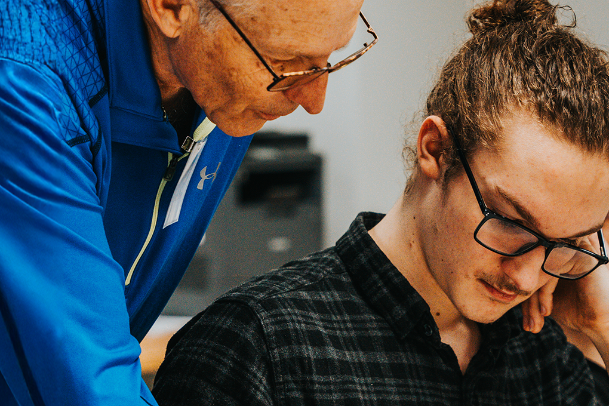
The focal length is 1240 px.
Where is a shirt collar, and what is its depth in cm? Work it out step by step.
Location: (400, 290)
Edge pixels: (335, 245), (500, 347)
Span in pixels = √((500 − 335)² + (347 − 245)²) = 194 px
Actual span ≈ 18.0 cm
Depth = focal length × actual span / span in pixels = 1240 × 18.0 / 194 = 115.1 cm
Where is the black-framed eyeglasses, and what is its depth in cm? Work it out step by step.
Location: (530, 239)
Edge pixels: (452, 137), (590, 272)
Span in pixels = √((590 − 452)² + (272 − 137)²) = 193 px
Actual span ≈ 16.7 cm
Depth = focal length × actual span / span in pixels = 1240 × 16.7 / 193 = 107.3 cm
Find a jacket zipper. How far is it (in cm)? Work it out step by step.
Location: (166, 178)
Edge pixels: (125, 283), (205, 118)
Span in pixels = √((205 − 125)² + (283 − 118)²) = 183 px
Actual span ≈ 15.7 cm
Depth = focal length × actual span / span in pixels = 1240 × 15.7 / 183 = 106.4 cm
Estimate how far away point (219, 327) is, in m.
1.07
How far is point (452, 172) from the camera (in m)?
1.09
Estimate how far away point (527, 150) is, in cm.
104.9
